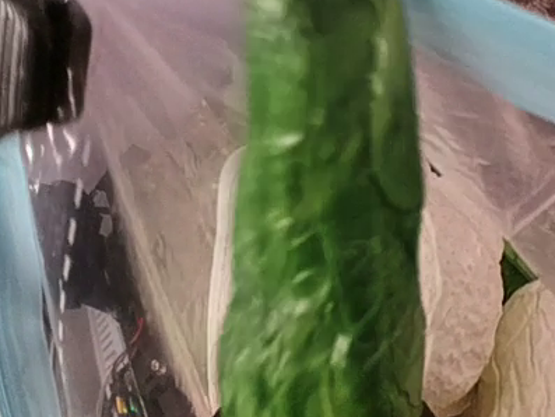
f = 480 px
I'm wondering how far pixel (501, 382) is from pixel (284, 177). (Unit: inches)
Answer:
5.6 inches.
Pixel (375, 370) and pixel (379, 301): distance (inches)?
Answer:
0.4 inches.
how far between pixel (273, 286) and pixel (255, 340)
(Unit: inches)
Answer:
0.3 inches.
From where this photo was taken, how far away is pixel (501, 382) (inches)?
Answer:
6.2 inches.
